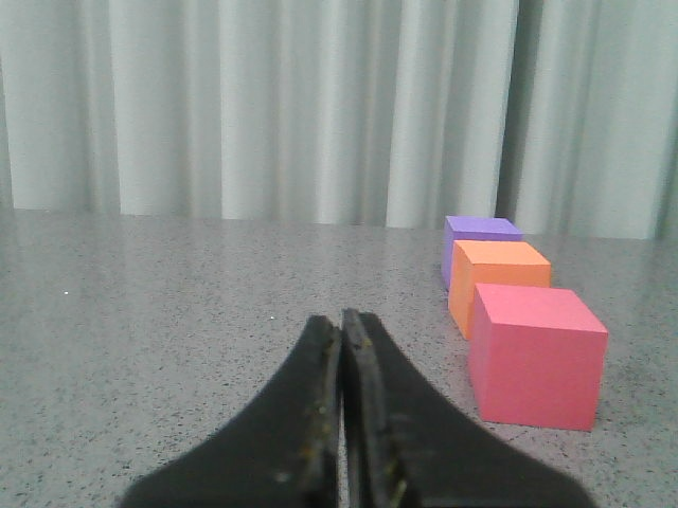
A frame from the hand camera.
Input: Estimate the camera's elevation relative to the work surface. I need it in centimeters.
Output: 17.5
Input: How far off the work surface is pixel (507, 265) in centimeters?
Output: 5.9
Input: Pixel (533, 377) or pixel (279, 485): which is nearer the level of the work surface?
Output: pixel (533, 377)
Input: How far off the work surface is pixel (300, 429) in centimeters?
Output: 13.1
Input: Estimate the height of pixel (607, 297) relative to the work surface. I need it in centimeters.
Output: 0.0
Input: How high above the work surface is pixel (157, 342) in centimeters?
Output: 0.0
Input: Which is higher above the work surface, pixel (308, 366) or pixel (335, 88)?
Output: pixel (335, 88)
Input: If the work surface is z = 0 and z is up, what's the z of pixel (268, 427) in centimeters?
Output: 13.1
